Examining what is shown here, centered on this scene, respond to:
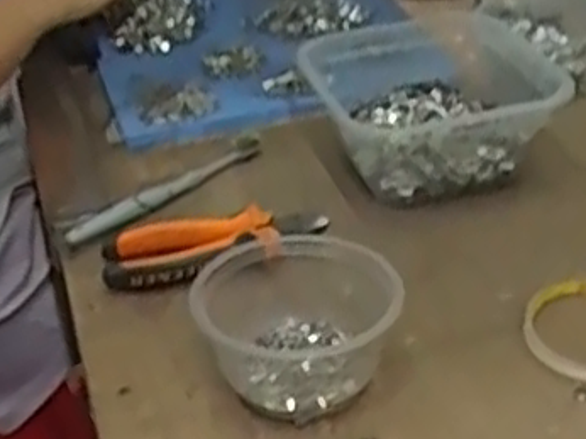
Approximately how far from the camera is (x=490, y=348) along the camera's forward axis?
60.0cm

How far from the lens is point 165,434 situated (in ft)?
1.84

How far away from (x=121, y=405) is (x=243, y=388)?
0.07 m

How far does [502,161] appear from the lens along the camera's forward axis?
0.72 meters

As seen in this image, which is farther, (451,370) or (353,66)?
(353,66)

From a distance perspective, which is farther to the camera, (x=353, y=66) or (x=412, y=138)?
(x=353, y=66)

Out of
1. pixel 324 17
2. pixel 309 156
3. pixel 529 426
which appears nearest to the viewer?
pixel 529 426

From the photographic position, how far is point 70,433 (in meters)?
1.06

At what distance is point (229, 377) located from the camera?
56.7 cm

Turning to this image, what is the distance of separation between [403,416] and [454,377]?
4.2cm

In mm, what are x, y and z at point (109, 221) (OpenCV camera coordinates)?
(-132, 1, 729)

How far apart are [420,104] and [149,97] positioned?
0.27 metres

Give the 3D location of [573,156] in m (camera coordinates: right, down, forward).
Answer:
(0.208, -0.046, 0.748)

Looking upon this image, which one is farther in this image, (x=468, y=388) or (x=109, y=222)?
(x=109, y=222)

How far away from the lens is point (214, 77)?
35.91 inches

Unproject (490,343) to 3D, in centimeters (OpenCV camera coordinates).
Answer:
(11.9, 7.4, 60.3)

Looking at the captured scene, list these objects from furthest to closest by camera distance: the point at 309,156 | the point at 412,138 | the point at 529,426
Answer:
the point at 309,156 > the point at 412,138 > the point at 529,426

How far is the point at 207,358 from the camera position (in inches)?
23.87

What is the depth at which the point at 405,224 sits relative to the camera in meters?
0.73

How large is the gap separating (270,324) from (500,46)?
335mm

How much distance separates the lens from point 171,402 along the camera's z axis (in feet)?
1.90

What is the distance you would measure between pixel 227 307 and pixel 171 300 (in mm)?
78

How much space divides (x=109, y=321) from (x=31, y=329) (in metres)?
0.34
